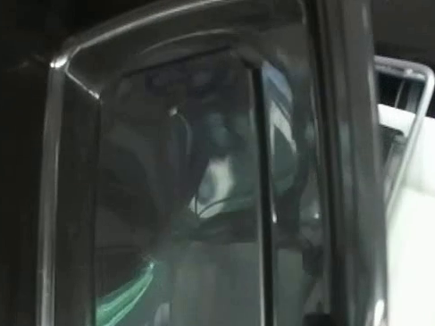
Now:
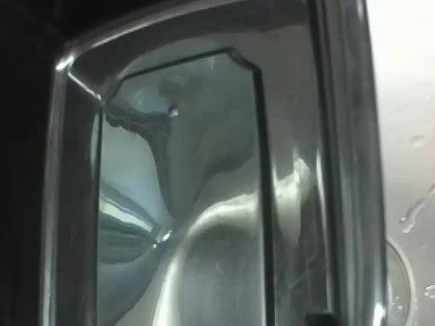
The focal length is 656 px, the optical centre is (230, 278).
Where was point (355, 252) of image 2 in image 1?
moved
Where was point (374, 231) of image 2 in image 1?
moved
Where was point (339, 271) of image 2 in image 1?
moved
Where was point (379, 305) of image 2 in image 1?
moved
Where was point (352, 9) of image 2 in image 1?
moved
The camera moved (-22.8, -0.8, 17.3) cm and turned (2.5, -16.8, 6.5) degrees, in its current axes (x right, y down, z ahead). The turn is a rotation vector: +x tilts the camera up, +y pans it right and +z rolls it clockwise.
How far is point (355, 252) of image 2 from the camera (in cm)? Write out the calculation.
Same point in image 1: it moved, so can't triangulate
Estimated depth ~ 14.7 cm
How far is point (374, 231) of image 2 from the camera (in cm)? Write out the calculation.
Same point in image 1: it moved, so can't triangulate
Estimated depth ~ 14.7 cm
